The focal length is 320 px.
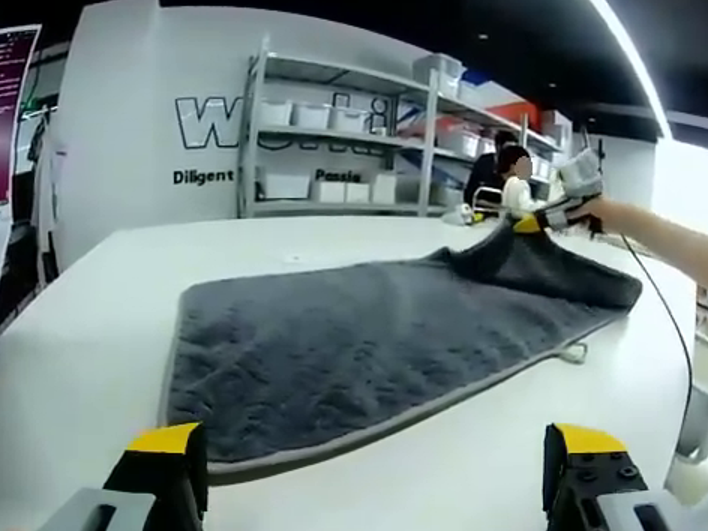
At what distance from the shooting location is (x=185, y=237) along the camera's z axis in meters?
0.751

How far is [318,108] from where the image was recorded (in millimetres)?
2319

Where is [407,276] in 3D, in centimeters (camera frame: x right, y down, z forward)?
(8.3, 1.7, 49.2)

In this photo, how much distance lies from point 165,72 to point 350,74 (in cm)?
156.6

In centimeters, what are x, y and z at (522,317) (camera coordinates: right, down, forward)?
(21.3, 6.3, 35.8)

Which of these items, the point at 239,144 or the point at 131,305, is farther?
the point at 239,144

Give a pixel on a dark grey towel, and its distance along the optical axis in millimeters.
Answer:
(368,344), 279 millimeters

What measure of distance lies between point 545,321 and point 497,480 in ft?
0.870

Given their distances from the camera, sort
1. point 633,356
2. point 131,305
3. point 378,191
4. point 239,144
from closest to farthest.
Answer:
point 633,356 → point 131,305 → point 239,144 → point 378,191

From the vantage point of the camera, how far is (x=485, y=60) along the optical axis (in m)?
3.171

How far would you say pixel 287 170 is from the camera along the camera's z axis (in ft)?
8.985

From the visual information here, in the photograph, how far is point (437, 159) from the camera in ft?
11.477

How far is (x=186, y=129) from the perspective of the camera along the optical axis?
7.241 ft

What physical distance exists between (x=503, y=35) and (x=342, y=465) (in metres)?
3.863

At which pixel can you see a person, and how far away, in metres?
[509,180], 1.358 metres

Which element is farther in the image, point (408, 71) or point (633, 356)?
point (408, 71)

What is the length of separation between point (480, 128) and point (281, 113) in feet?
9.149

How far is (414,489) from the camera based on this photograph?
0.448 feet

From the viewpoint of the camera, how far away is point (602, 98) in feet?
10.991
